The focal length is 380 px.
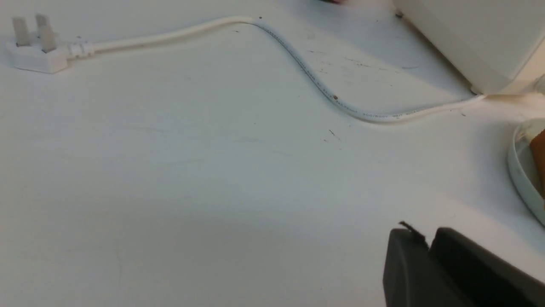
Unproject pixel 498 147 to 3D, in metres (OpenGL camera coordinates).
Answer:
(0.198, 0.009, -0.344)

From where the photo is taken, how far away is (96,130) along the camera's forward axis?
9.07 inches

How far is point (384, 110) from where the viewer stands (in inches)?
13.15

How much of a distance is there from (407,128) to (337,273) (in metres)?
0.163

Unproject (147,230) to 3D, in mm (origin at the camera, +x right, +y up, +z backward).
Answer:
(-65, -36, -195)

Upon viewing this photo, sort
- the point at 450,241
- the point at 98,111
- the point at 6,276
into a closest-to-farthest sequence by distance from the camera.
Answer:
the point at 450,241
the point at 6,276
the point at 98,111

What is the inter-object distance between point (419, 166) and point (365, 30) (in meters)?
0.207

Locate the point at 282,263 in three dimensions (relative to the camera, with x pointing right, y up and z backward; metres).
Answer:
(0.003, -0.056, -0.204)

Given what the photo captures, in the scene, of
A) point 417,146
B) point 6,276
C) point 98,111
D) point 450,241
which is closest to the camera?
point 450,241

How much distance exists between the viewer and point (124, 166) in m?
0.218

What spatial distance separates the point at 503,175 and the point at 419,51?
7.05 inches

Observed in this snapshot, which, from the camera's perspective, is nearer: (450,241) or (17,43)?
(450,241)

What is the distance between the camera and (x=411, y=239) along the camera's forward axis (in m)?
0.106

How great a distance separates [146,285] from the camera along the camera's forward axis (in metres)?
0.176

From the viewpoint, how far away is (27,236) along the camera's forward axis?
6.94 inches

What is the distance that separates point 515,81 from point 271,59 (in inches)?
9.06

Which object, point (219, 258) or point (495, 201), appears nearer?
point (219, 258)

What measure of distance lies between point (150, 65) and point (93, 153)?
95mm

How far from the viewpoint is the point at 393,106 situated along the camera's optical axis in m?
0.341

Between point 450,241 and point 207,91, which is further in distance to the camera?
point 207,91

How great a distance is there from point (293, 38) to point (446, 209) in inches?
8.39

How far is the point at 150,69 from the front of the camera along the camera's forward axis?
0.929 ft

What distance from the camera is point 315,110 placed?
0.306 m
